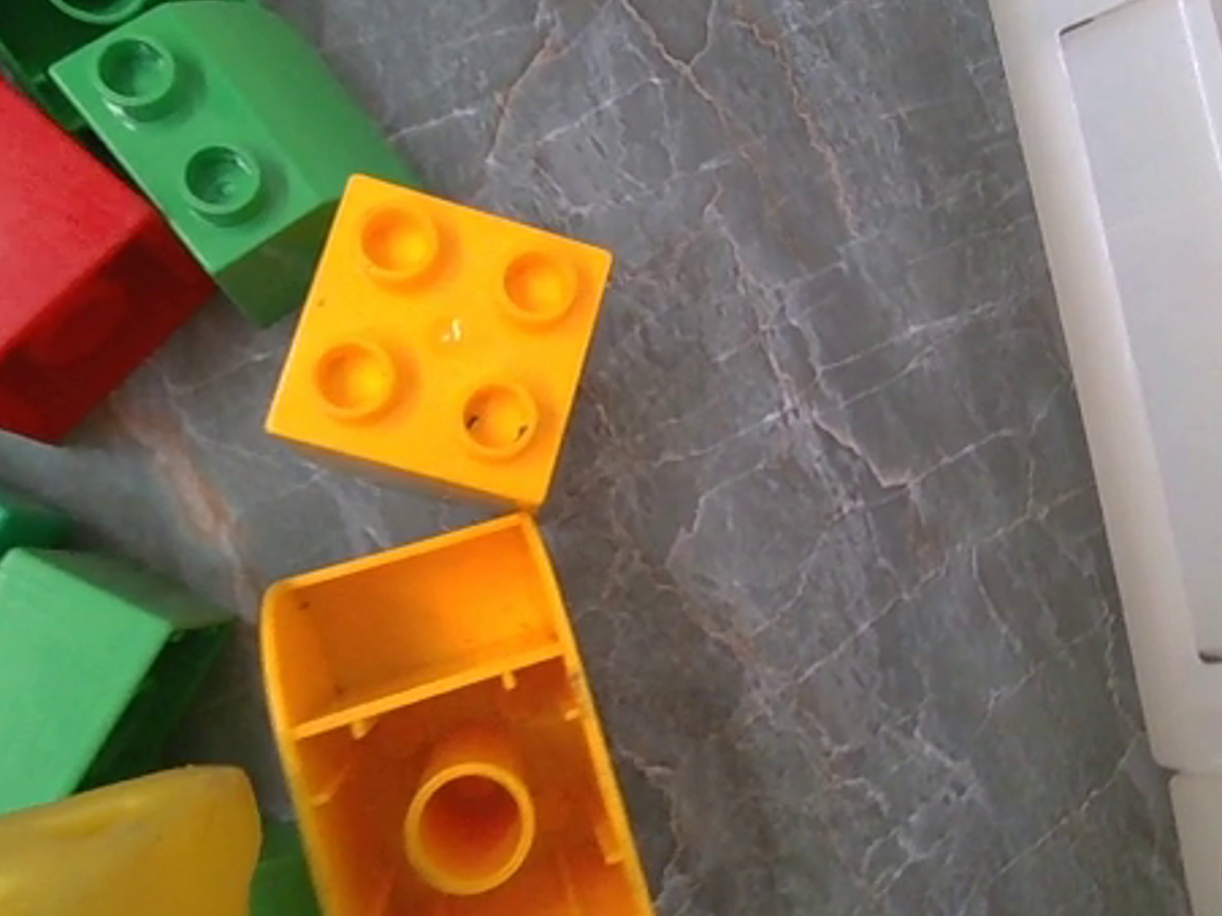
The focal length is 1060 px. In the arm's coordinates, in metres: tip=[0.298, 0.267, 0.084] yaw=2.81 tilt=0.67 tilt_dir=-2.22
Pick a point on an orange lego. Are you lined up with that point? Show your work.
Orange lego: at (443, 340)
Spot straight below the gripper: (641, 740)
Error right in the image ≈ -0.030 m
Error up in the image ≈ 0.049 m
Image right, in the arm's axes = (cos(yaw), sin(yaw)) = (cos(2.81), sin(2.81)) = (-0.946, 0.326)
Image up, in the arm's axes = (-sin(yaw), cos(yaw)) = (-0.326, -0.946)
Move = error right · image right + error up · image up = -0.030 · (-0.946, 0.326) + 0.049 · (-0.326, -0.946) = (0.012, -0.056) m
Goal = tip + move = (0.298, 0.267) + (0.012, -0.056) = (0.310, 0.211) m
Distance to move = √(0.012² + (-0.056)²) = 0.057 m
Lined up (within 0.02 m)? 0.057 ≥ 0.02, so no
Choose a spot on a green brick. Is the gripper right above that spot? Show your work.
Green brick: at (212, 101)
Spot straight below the gripper: (641, 740)
Error right in the image ≈ -0.058 m
Error up in the image ≈ 0.079 m
Image right, in the arm's axes = (cos(yaw), sin(yaw)) = (cos(2.81), sin(2.81)) = (-0.946, 0.326)
Image up, in the arm's axes = (-sin(yaw), cos(yaw)) = (-0.326, -0.946)
Move = error right · image right + error up · image up = -0.058 · (-0.946, 0.326) + 0.079 · (-0.326, -0.946) = (0.029, -0.094) m
Goal = tip + move = (0.298, 0.267) + (0.029, -0.094) = (0.327, 0.173) m
Distance to move = √(0.029² + (-0.094)²) = 0.098 m
Lined up (within 0.02 m)? 0.098 ≥ 0.02, so no
